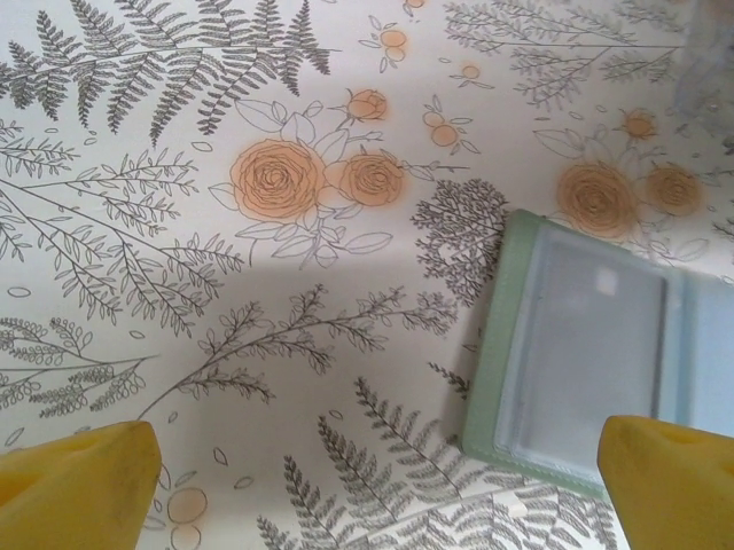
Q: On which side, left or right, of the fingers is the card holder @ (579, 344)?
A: right
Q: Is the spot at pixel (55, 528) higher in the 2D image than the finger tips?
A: No
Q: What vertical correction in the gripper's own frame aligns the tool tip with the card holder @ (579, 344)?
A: Down: 0.034 m
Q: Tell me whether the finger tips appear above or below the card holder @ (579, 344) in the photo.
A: Below
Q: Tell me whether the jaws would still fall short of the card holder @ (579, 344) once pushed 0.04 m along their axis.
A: Yes
